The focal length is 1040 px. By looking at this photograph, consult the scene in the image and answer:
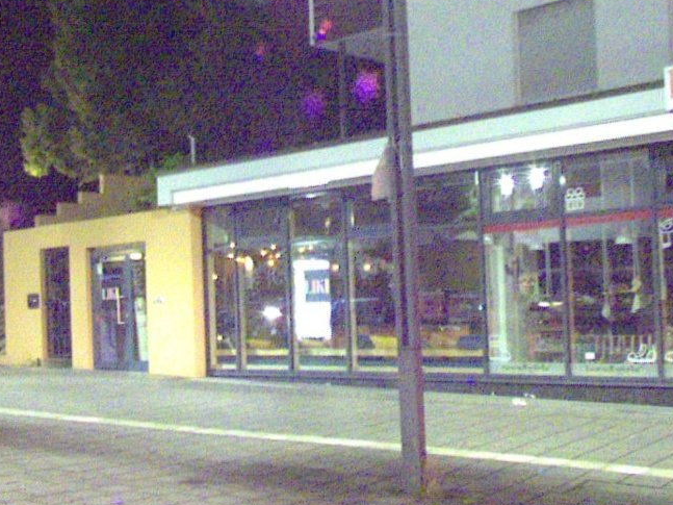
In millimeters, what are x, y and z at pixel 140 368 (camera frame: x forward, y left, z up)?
(17665, 3385, -1951)

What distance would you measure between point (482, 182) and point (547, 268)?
159 cm

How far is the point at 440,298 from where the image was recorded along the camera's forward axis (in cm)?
1764

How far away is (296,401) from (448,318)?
5.10 m

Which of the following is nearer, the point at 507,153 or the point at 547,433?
the point at 547,433

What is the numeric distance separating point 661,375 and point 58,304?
12.3 m

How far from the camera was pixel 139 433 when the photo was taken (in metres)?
10.4

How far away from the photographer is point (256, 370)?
16.2 meters

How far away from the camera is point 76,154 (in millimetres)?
33435

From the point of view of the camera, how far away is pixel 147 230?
17.4m

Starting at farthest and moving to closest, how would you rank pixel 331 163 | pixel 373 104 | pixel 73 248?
pixel 373 104
pixel 73 248
pixel 331 163

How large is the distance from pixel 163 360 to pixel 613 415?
26.8 ft

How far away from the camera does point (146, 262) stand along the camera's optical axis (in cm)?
1735

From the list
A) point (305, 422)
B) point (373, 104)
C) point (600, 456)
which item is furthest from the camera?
point (373, 104)

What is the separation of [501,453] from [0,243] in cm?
1846

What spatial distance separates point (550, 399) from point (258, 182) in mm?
5170

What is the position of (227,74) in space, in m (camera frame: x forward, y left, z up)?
(26.14, 2.79, 4.35)

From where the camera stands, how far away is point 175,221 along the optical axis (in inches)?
667

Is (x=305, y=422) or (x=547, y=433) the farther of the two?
(x=305, y=422)

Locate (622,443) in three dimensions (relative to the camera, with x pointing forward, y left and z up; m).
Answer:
(9.50, -2.44, -1.62)

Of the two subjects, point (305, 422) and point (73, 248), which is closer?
point (305, 422)

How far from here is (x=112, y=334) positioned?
62.0 ft

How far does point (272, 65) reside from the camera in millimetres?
26442
